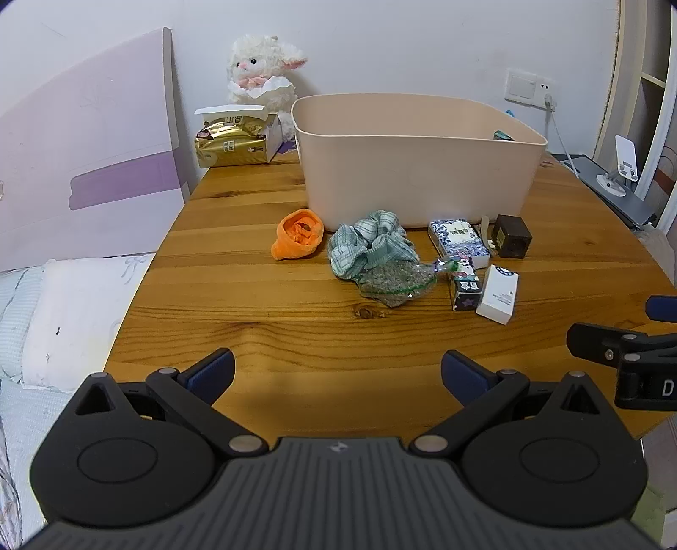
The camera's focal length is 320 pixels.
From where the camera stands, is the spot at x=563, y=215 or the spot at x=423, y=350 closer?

the spot at x=423, y=350

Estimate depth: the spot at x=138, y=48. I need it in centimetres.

approximately 44.9 centimetres

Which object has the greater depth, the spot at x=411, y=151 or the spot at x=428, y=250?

the spot at x=428, y=250

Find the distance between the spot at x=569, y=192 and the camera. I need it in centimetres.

approximately 45.1 centimetres

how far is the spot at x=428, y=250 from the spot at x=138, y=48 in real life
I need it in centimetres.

approximately 72.3 centimetres

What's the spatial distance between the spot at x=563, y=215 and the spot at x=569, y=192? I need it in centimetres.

approximately 11.5 centimetres

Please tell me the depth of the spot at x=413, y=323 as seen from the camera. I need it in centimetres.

approximately 26.2 centimetres

